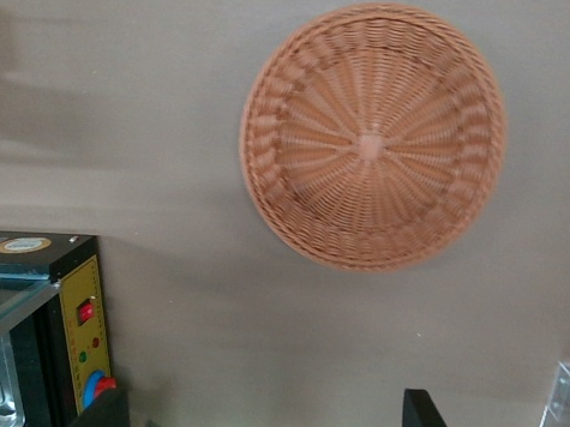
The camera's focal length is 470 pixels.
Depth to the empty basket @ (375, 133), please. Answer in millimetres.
559mm, roughly.
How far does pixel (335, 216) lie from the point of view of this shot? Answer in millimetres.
Somewhere near 584mm.
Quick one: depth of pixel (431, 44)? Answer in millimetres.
Close to 509mm.
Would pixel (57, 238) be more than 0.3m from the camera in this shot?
yes
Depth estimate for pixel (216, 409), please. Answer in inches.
Its depth is about 27.3in.
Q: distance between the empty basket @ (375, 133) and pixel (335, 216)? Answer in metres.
Somewhere around 0.111m.
